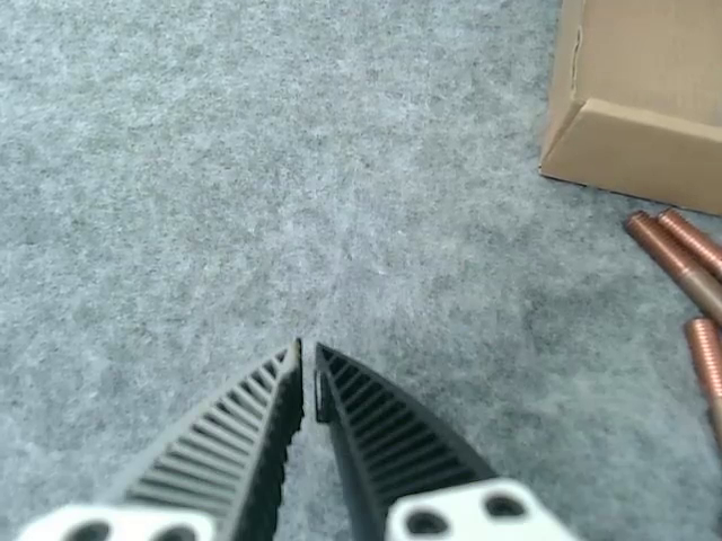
the spot at pixel x=501, y=522 or the spot at pixel x=283, y=80 nearer to camera
Answer:
the spot at pixel x=501, y=522
What's the distance from my viewpoint to the spot at pixel x=375, y=158 in centimetres?
Answer:
21.3 cm
Work out whether the spot at pixel x=46, y=258 or the spot at pixel x=361, y=437 is the more distant one.
Answer:
the spot at pixel x=46, y=258
What's the z-distance of the spot at pixel x=20, y=272 from the camera in centimetres?
Answer:
19.6 cm
